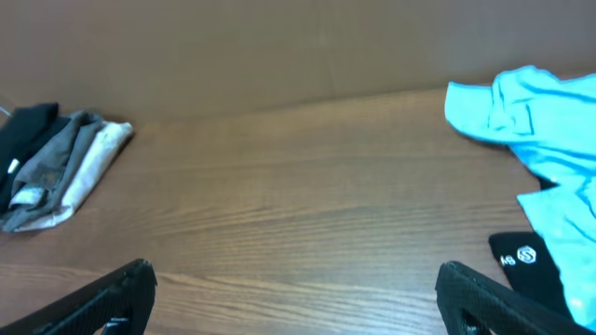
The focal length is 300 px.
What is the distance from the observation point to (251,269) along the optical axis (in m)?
0.439

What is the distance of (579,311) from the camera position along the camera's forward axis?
0.304m

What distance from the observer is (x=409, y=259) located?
38.9 cm

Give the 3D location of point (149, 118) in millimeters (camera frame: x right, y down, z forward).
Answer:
(-365, -119, 753)

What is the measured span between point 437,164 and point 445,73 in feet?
0.642

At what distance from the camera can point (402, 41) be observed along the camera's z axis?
51.4cm

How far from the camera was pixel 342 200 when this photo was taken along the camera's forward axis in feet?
1.546

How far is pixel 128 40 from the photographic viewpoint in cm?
57.8

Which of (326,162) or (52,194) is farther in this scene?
(52,194)

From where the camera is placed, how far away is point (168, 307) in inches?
17.18

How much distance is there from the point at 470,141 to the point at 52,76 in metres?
0.872

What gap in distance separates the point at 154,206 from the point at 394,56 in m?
0.523

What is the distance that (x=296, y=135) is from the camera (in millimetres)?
590

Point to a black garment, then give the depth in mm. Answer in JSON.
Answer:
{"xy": [526, 261], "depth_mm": 340}

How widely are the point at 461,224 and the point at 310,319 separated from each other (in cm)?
23.2

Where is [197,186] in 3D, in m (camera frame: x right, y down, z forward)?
(-0.186, 0.039, 0.576)

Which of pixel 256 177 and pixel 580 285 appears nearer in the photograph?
pixel 580 285

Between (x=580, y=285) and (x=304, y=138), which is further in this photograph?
(x=304, y=138)
